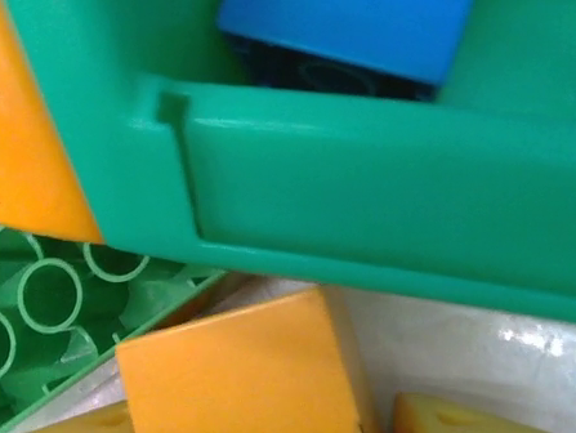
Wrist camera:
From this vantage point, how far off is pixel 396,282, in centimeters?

6.4 centimeters

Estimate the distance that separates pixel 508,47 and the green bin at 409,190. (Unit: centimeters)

5.5 centimeters

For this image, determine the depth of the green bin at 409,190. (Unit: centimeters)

5.6 centimeters

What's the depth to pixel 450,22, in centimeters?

6.6 centimeters

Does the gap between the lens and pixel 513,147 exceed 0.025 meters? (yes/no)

yes

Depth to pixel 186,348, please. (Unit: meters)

0.072 meters

